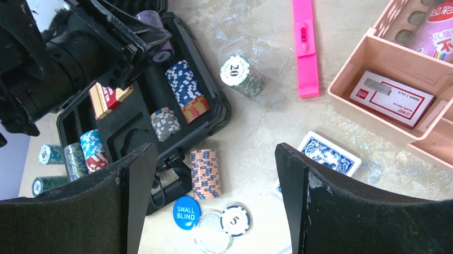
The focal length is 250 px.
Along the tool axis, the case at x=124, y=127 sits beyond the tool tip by 167 millimeters.
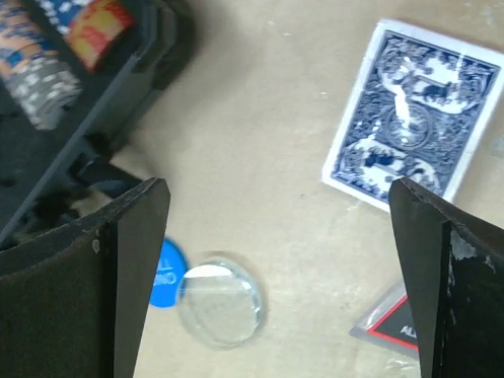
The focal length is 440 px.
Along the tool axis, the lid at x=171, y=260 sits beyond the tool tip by 42 millimeters.
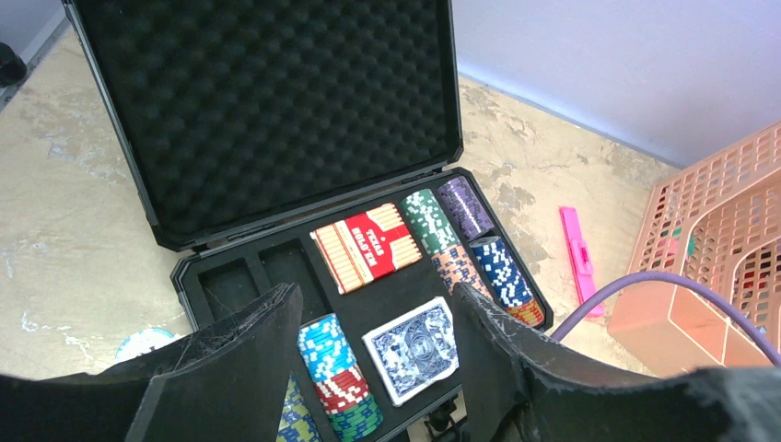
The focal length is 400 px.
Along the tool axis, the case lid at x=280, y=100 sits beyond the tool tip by 248 millimeters.
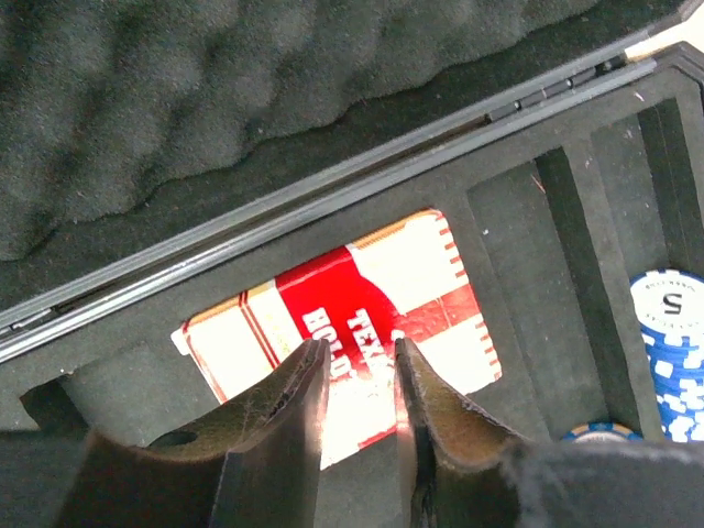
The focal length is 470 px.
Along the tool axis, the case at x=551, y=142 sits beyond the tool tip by 62 millimeters.
